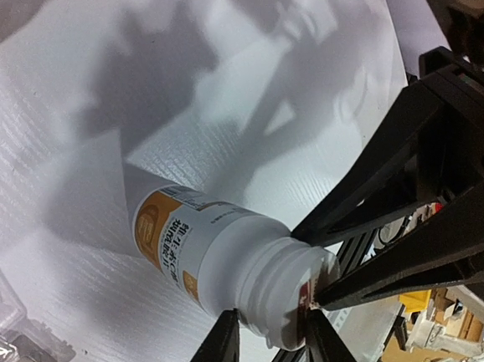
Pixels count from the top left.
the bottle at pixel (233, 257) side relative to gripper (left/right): Left.
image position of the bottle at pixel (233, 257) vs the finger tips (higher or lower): Higher.
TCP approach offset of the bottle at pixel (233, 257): 1.1 cm.
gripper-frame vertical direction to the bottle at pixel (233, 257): Up.
